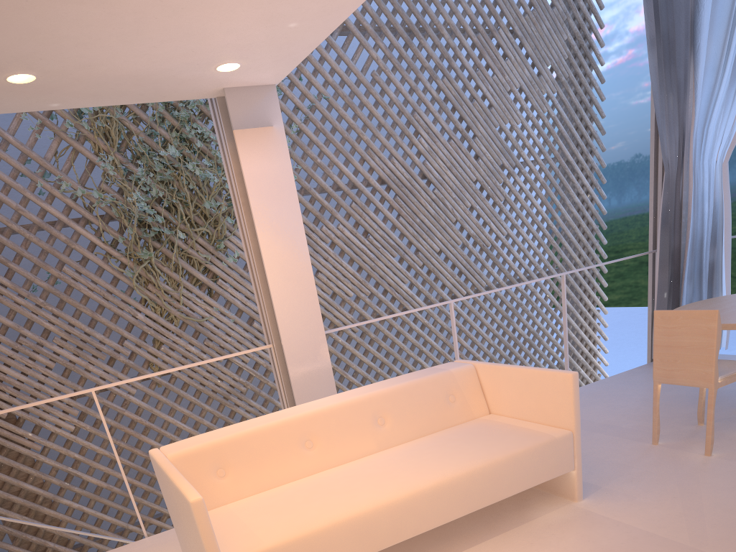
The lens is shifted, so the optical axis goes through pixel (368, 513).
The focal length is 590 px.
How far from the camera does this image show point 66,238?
2.78m

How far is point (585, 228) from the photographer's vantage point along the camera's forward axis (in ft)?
15.5

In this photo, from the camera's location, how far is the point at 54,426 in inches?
116

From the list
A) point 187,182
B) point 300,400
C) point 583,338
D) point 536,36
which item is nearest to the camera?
point 300,400

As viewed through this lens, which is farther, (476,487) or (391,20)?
(391,20)

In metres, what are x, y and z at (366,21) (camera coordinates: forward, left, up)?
(3.32, 0.01, 2.76)

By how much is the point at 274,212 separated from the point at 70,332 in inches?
65.0

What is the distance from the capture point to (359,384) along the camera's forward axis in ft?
12.7

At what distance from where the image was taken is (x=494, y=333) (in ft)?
14.6

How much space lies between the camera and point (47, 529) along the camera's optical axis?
9.96ft

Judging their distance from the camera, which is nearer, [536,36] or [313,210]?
[313,210]

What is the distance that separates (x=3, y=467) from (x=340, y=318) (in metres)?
2.06

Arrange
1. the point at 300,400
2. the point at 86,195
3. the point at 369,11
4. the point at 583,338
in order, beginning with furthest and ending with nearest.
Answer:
the point at 583,338
the point at 369,11
the point at 86,195
the point at 300,400

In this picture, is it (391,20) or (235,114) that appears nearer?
(235,114)

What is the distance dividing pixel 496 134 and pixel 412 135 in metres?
0.74

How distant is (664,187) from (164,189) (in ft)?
7.55

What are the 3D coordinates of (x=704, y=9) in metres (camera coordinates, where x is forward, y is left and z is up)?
(2.21, -1.26, 1.88)

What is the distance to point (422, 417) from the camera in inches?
66.5

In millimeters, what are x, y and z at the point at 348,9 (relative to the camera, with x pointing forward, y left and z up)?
(1230, 40, 1049)

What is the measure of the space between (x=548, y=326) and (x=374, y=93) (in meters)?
2.20

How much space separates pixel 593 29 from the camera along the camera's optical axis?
14.0 ft

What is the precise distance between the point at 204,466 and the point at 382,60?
3.24 meters

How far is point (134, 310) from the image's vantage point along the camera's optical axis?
302 centimetres
